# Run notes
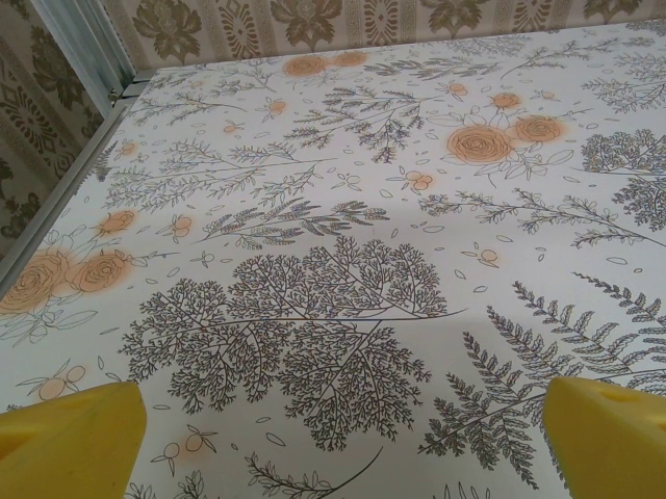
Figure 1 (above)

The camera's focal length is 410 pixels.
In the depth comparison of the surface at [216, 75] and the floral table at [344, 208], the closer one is the floral table at [344, 208].
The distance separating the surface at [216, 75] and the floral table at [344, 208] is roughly 8.8 inches.
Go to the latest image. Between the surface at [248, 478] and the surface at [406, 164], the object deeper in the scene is the surface at [406, 164].
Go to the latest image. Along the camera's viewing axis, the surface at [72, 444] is 2.8 inches out.
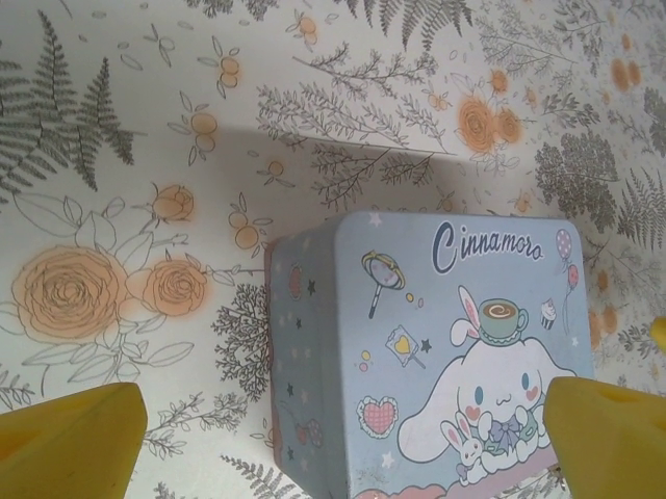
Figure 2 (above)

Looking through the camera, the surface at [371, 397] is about 5.9 inches away.
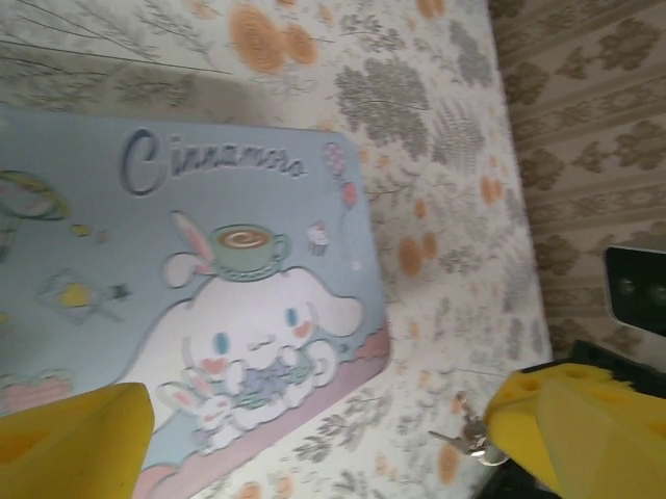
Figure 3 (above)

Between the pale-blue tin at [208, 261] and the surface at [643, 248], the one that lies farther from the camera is the surface at [643, 248].
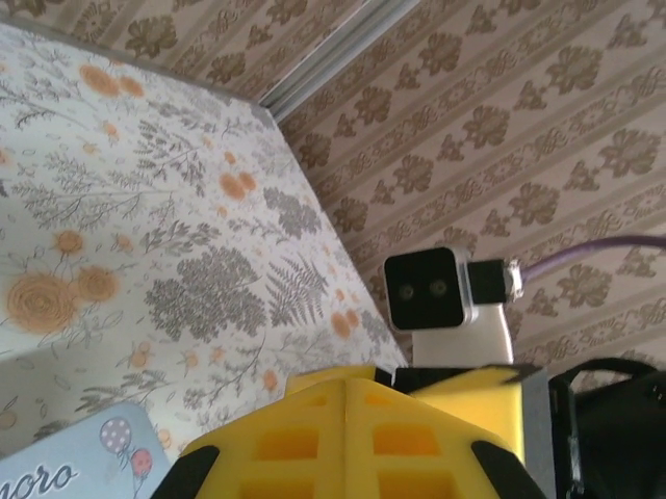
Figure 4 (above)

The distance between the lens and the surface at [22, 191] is 12.0 inches.
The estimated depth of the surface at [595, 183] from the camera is 22.5 inches.
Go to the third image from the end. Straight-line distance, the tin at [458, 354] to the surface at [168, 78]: 7.4 inches.
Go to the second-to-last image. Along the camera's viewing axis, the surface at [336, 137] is 8.2 inches out.
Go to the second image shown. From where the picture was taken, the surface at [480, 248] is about 7.5 inches away.
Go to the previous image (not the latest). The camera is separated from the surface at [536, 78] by 24.9 inches.
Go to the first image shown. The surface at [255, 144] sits 11.4 inches from the camera.
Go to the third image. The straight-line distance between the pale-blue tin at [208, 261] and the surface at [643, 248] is 7.6 inches.
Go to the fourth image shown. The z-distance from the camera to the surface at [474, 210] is 25.5 inches.
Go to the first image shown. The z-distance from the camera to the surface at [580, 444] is 3.2 inches.
